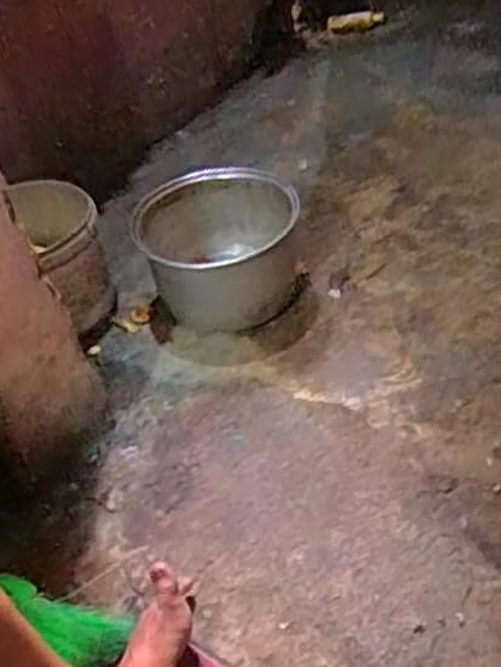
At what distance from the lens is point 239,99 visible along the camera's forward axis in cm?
162.5

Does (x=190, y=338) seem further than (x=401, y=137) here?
No

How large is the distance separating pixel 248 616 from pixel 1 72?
69.7 cm

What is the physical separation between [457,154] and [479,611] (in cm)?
88.5

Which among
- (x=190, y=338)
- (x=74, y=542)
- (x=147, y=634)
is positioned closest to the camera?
(x=147, y=634)

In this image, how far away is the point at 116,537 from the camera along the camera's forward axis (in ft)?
2.899

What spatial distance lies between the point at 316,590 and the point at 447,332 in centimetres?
46.0

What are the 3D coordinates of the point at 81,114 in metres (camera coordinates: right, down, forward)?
(-0.219, -0.280, 1.029)

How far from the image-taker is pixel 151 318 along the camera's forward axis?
4.025ft

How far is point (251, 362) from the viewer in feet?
3.571

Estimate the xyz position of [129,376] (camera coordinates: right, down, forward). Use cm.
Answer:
(-17.2, 6.6, 108.0)

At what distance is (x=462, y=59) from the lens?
154.1 cm

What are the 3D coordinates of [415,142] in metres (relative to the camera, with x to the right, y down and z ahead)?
(0.314, -0.352, 1.463)

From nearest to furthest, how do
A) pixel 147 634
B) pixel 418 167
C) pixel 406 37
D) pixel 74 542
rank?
1. pixel 147 634
2. pixel 74 542
3. pixel 418 167
4. pixel 406 37

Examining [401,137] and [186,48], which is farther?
[401,137]

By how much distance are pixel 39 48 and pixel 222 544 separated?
585 mm

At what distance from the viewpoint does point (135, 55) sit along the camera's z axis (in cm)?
88.7

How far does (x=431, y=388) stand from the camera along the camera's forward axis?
3.301ft

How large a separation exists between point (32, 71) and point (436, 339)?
24.64 inches

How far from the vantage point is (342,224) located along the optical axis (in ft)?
4.389

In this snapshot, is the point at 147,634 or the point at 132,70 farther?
the point at 132,70

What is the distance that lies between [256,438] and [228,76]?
3.083 ft

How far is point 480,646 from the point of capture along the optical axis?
2.366 feet
